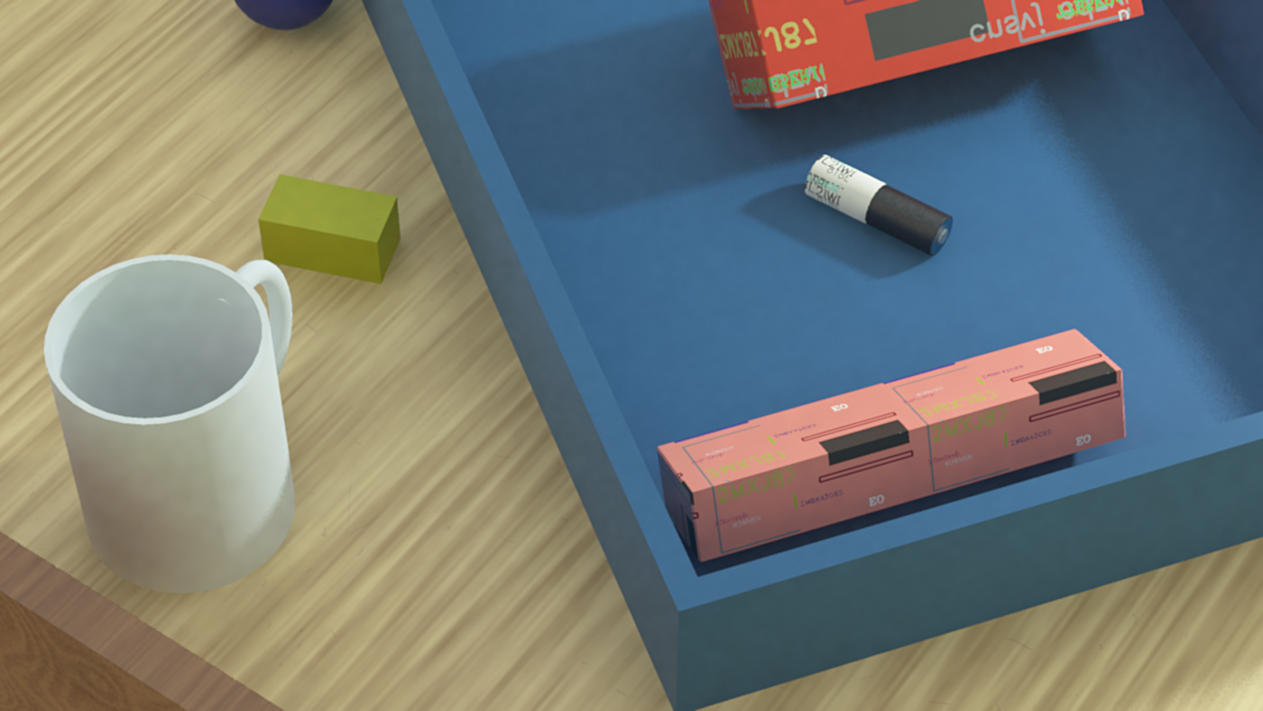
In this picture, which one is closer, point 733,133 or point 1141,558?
point 1141,558

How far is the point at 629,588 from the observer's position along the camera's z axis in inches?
45.50

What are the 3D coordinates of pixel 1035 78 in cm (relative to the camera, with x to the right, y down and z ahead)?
(20.2, -13.9, 137.5)

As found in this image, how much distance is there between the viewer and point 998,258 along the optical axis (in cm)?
129.6

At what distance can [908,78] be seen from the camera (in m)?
1.37

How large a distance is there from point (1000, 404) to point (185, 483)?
34.6 centimetres

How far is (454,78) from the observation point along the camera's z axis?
1.27 m

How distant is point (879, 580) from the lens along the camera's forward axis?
1.11 m

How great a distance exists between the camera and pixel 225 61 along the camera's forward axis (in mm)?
1386

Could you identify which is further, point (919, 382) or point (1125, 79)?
point (1125, 79)

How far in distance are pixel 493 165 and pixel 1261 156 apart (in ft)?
1.26

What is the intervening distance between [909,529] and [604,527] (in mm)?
141

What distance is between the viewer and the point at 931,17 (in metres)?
1.31

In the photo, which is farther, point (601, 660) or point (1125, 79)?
point (1125, 79)

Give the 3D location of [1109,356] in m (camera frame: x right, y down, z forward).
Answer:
(0.219, 0.001, 1.256)

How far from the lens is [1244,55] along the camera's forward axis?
1342 millimetres

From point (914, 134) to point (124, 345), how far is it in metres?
0.41
